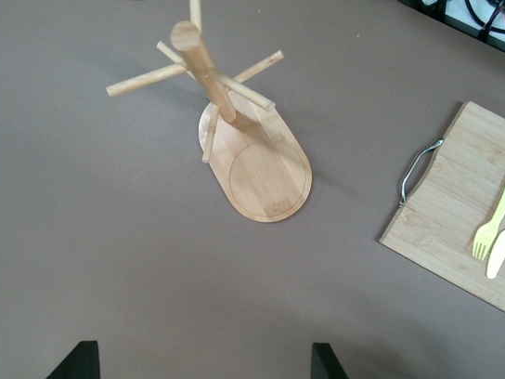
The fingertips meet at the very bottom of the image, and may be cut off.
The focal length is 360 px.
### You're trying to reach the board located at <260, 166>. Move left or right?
right

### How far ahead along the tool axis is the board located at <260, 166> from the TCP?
41.1 cm

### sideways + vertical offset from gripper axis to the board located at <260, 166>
right 6.1 cm and up 12.1 cm

